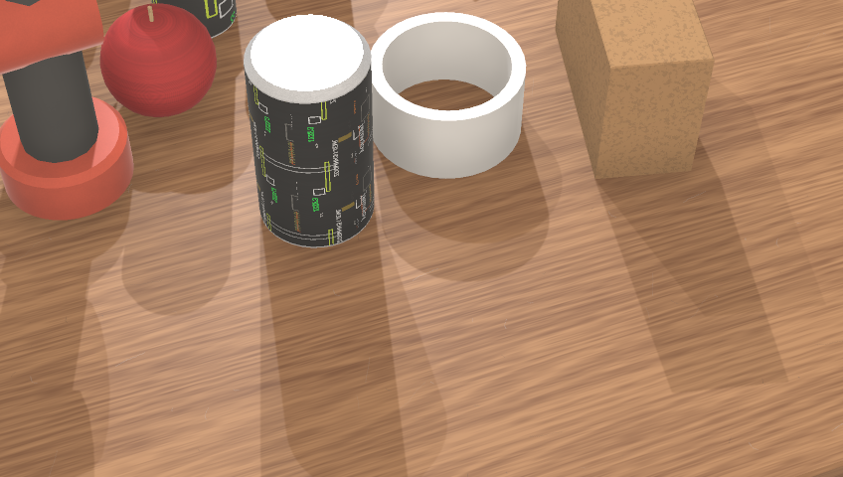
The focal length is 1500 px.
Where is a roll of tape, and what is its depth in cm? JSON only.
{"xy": [454, 60], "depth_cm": 92.7}
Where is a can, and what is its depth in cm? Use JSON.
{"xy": [311, 128], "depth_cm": 77.2}
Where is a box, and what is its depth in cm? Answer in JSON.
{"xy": [636, 81], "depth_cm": 82.8}
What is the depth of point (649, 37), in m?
0.833
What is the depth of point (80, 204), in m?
0.850
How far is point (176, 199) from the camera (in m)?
0.873
